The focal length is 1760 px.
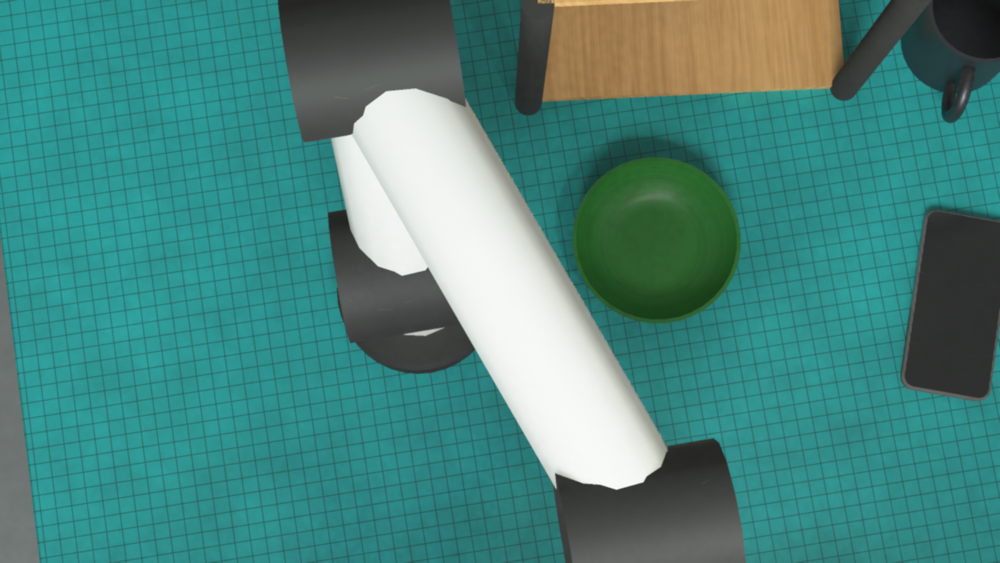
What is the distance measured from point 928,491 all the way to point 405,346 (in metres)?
0.414

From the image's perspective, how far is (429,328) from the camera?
1206 millimetres

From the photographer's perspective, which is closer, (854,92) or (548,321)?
(548,321)

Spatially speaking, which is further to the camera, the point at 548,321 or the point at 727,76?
the point at 727,76

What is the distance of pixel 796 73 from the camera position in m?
1.382

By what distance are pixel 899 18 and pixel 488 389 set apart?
41.6cm

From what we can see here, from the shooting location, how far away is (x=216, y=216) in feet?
4.489

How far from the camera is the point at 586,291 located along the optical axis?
136.2 cm

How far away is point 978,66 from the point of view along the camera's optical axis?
51.70 inches

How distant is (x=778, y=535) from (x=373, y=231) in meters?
0.416

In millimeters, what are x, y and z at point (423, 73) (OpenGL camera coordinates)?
(-45, 122, -1034)

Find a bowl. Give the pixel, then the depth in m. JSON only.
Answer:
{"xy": [656, 240], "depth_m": 1.364}

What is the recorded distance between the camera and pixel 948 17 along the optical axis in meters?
1.394

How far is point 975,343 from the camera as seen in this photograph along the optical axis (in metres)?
1.350

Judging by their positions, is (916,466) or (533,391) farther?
(916,466)

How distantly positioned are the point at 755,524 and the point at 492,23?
1.447 feet

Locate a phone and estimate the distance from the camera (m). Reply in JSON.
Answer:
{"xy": [954, 307], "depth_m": 1.354}

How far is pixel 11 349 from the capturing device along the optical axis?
203.3 cm

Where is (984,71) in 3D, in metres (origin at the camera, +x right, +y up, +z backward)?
(0.365, 0.159, -1.325)
